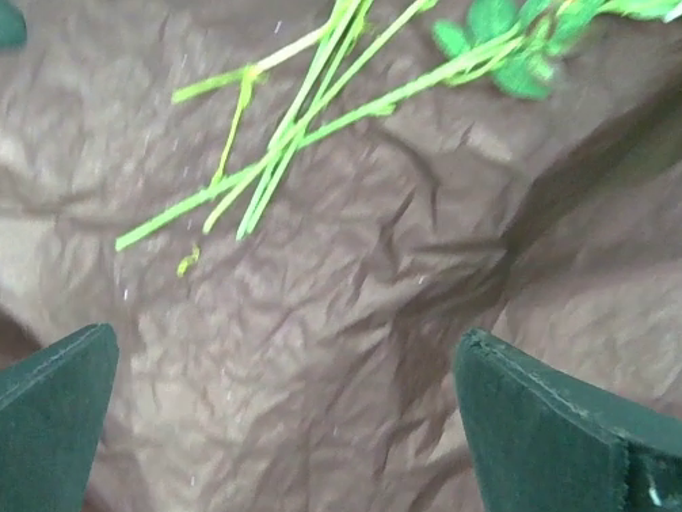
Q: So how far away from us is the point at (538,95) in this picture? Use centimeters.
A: 39.3 cm
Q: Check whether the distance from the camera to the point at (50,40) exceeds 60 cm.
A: Nope
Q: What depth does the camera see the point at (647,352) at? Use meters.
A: 0.279 m
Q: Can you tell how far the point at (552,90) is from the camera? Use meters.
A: 0.393 m
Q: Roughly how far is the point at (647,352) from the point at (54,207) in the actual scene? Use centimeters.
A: 38.3 cm
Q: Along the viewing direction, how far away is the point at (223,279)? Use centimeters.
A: 41.5 cm
